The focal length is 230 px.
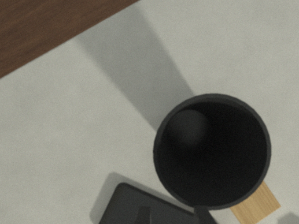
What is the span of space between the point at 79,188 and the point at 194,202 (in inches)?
6.49

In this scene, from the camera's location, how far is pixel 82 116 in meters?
0.268

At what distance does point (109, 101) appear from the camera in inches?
10.50

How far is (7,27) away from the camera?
1059 millimetres

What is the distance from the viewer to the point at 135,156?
0.269m

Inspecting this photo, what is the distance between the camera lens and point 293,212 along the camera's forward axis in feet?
0.879

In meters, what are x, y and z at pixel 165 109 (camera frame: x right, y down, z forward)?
(0.019, -0.003, 0.266)

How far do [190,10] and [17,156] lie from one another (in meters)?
0.264

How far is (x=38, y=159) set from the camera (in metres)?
0.272

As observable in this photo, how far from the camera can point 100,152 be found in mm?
270

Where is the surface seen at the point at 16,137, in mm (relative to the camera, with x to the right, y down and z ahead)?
(-155, 30, 271)

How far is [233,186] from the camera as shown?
0.566 feet

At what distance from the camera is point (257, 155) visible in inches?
6.53

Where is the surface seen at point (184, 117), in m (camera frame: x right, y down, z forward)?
(0.041, 0.006, 0.262)

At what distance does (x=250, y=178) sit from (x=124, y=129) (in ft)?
0.492

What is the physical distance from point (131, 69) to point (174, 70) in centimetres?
5.0

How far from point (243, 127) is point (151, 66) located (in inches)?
5.09
